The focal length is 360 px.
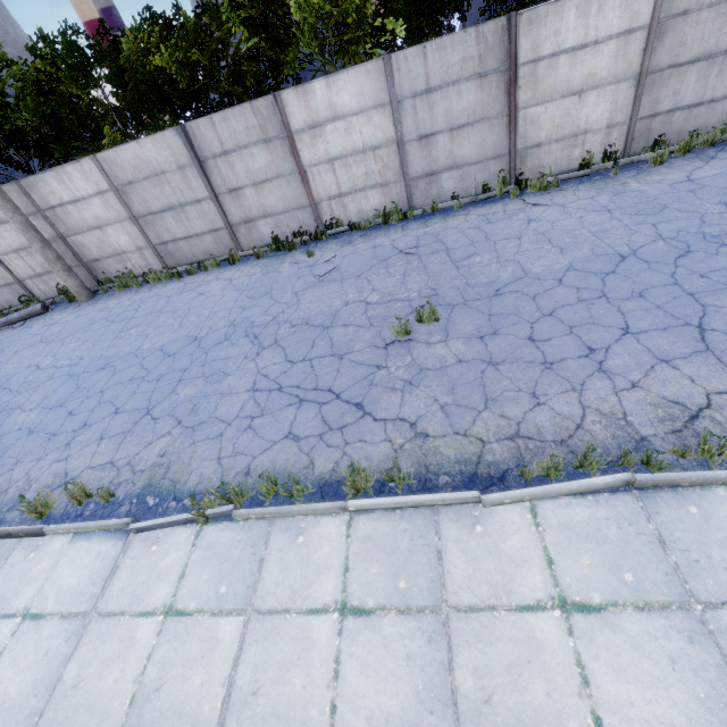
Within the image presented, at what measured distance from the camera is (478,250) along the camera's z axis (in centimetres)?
821

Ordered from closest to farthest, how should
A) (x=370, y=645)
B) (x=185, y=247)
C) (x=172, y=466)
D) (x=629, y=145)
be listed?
(x=370, y=645), (x=172, y=466), (x=629, y=145), (x=185, y=247)

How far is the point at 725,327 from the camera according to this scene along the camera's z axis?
193 inches

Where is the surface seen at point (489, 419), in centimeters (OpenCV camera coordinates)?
(165, 74, 477)

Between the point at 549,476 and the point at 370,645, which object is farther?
the point at 549,476

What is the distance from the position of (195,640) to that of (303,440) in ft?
8.17

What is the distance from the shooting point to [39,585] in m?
4.64

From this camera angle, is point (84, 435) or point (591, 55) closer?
point (84, 435)

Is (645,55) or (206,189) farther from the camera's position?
(206,189)

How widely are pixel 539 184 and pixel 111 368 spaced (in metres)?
11.6

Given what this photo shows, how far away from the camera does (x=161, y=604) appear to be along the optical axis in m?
4.05

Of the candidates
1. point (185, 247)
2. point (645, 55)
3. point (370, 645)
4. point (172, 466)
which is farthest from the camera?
point (185, 247)

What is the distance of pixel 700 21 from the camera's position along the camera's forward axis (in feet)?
26.2

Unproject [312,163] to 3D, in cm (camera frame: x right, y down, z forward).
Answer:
(-145, -575, 1042)

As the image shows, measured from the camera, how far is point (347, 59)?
34.1 feet

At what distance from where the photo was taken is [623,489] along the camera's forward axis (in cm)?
372

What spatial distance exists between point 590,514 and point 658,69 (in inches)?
427

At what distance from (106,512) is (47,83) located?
60.1ft

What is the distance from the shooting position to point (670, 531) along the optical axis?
335cm

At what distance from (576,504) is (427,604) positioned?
1.80m

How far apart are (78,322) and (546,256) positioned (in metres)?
13.3

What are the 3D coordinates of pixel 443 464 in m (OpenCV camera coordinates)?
(0.98, 1.23, 4.46)

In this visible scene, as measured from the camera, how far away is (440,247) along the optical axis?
883 cm
